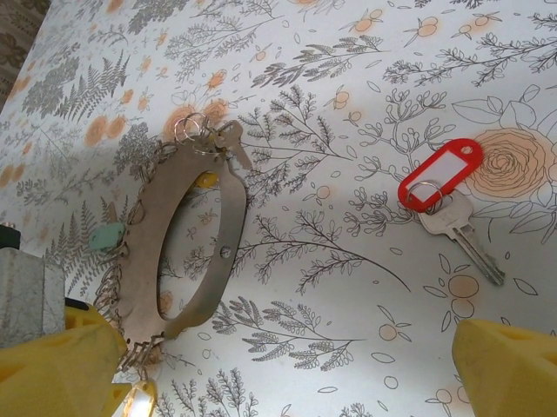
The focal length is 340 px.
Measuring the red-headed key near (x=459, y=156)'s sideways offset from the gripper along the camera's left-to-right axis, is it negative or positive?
positive
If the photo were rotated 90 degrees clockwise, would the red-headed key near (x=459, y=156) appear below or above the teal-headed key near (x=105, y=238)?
below
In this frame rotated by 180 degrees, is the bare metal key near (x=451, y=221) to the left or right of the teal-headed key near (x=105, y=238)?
left
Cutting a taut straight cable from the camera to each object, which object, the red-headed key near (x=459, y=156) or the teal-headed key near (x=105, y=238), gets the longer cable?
the teal-headed key
